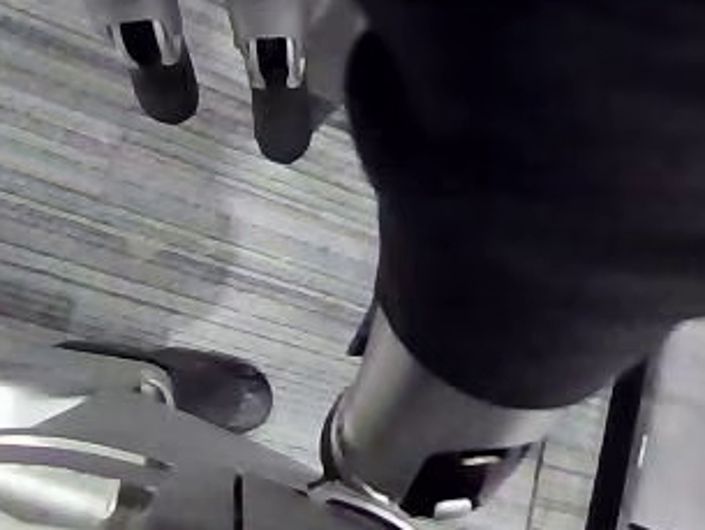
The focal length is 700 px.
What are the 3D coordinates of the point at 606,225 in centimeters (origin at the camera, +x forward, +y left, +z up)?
(7.0, -2.6, 0.4)

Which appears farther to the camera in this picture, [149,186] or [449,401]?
[149,186]

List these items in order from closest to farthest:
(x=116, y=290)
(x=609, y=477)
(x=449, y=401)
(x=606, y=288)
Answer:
(x=606, y=288), (x=449, y=401), (x=116, y=290), (x=609, y=477)

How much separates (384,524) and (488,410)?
0.048 metres

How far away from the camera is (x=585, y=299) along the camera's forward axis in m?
0.078

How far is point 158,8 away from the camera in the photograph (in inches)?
6.41

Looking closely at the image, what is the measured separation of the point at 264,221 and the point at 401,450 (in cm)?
49.4

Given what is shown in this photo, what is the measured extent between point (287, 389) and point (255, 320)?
68mm

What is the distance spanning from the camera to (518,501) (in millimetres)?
701

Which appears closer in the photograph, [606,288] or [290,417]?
[606,288]

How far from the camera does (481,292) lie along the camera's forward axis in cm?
8.2

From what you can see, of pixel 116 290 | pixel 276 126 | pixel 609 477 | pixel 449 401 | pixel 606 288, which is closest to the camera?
pixel 606 288

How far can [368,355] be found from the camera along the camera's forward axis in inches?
4.93

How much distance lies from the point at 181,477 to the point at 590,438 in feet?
2.205

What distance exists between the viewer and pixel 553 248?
2.89 inches

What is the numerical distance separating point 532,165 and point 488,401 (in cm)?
4.9

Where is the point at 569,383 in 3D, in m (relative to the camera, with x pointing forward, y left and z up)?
(0.092, -0.028, -0.015)

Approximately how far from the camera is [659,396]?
28.09 inches

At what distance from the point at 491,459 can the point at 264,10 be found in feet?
0.355

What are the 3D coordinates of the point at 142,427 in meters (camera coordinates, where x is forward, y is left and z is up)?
(0.156, 0.046, -0.036)

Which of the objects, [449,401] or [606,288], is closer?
[606,288]

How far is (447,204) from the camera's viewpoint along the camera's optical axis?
0.074 m

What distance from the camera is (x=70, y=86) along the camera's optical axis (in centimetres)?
55.6
